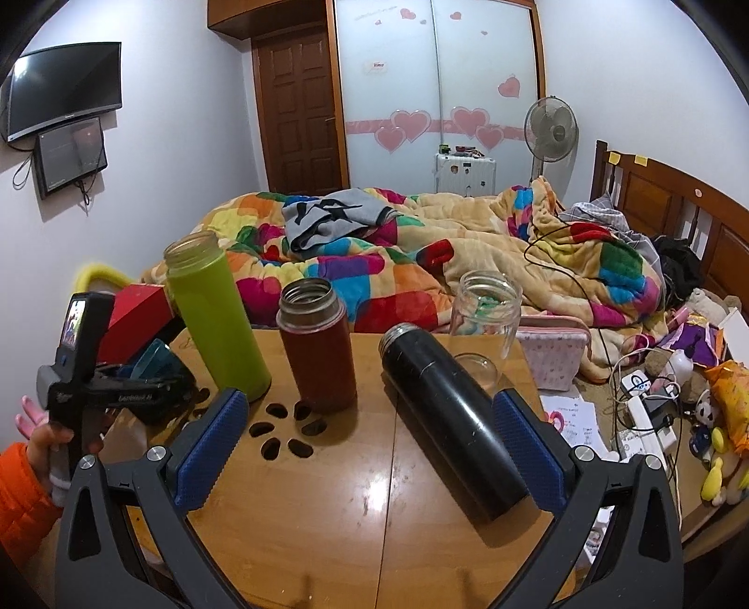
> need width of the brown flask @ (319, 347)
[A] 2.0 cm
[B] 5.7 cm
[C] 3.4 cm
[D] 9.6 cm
[B] 5.7 cm
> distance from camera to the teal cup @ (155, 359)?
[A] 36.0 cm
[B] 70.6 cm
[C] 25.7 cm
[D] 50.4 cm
[C] 25.7 cm
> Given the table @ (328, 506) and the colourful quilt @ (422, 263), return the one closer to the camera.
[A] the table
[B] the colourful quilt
[A] the table
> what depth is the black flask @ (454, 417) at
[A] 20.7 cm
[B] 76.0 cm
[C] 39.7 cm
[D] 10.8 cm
[A] 20.7 cm
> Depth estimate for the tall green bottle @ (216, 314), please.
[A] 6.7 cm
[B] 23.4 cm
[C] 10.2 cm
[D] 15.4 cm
[B] 23.4 cm
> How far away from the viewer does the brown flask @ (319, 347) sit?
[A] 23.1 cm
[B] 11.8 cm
[A] 23.1 cm
